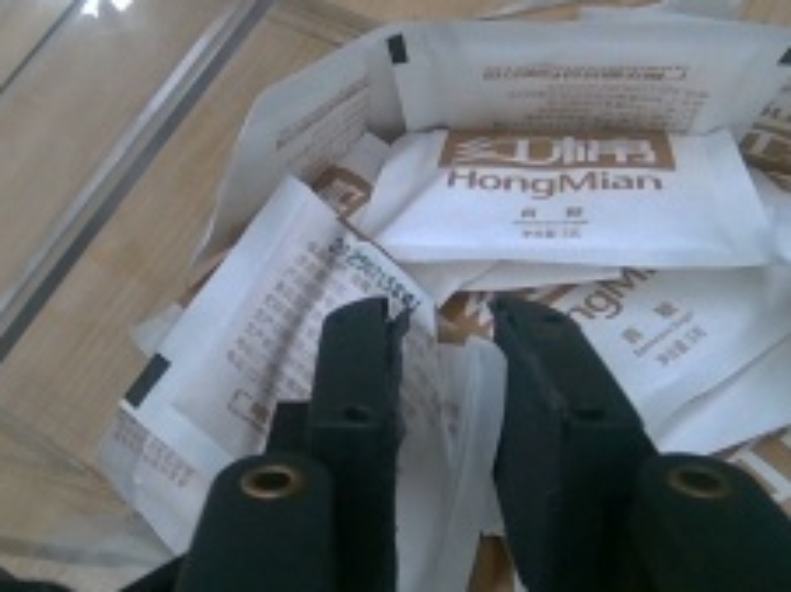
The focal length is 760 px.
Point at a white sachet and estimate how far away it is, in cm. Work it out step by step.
Position in the image: (617, 197)
Opposite edges: (376, 196), (758, 201)
Size in pixels = sqrt((758 - 376)^2 + (201 - 196)^2) = 382 px
True size ≈ 6.5 cm
Depth = focal length * true size / size in pixels = 760 * 6.5 / 382 = 12.9 cm
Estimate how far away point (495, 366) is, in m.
0.094
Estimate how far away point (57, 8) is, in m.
0.250
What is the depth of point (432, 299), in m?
0.119
